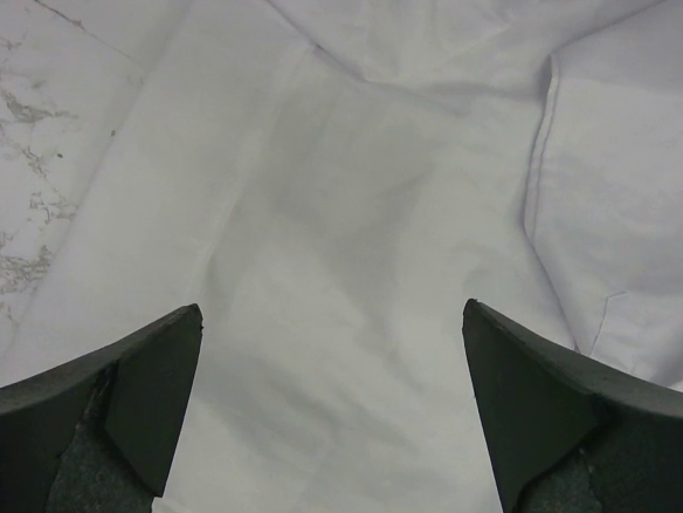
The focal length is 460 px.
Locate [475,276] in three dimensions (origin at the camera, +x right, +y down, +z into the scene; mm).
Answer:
(96, 15, 329)

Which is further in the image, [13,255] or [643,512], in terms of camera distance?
[13,255]

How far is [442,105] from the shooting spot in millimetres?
334

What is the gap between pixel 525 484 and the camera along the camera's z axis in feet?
0.332

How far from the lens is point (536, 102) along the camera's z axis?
342 millimetres

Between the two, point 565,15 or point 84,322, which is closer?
point 84,322

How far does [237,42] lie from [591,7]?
0.269 m

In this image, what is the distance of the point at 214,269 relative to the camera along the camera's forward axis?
1.033 ft

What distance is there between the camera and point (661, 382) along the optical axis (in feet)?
1.012

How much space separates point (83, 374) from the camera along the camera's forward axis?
8.7cm

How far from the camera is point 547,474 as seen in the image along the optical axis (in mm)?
90

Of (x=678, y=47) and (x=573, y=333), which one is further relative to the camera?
(x=678, y=47)

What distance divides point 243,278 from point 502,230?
0.188 m

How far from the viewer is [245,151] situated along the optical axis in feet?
1.041

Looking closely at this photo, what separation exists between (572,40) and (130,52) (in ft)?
1.076

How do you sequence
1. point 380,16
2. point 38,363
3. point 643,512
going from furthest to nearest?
point 380,16
point 38,363
point 643,512

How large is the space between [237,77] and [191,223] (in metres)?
0.107

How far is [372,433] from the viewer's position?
31.8cm

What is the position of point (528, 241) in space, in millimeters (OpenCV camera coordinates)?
(136, -11, 335)

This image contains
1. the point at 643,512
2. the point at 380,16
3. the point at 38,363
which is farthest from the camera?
the point at 380,16

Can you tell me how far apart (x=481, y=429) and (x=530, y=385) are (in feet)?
0.825

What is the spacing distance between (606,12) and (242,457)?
0.425m

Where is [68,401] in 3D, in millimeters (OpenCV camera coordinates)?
(-45, 24, 75)
